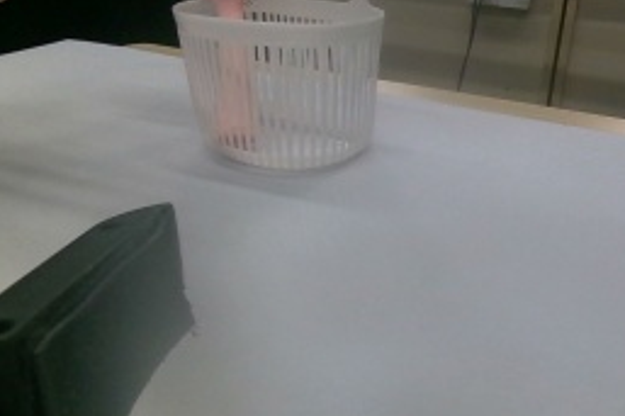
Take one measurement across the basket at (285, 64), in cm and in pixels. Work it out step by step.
True size ≈ 12.2 cm
Edges: (189, 73), (379, 33)
Size in the image = sqrt((379 - 189)^2 + (73 - 33)^2) = 194 px
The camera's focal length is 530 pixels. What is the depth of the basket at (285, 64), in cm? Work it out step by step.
Distance from the camera = focal length * true size / size in the image = 530 * 12.2 / 194 = 33.3 cm
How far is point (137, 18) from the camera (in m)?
1.113
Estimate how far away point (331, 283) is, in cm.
24.3
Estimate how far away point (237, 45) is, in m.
0.301
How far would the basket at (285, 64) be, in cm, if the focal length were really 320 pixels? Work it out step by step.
Distance from the camera = focal length * true size / size in the image = 320 * 12.2 / 194 = 20.1 cm
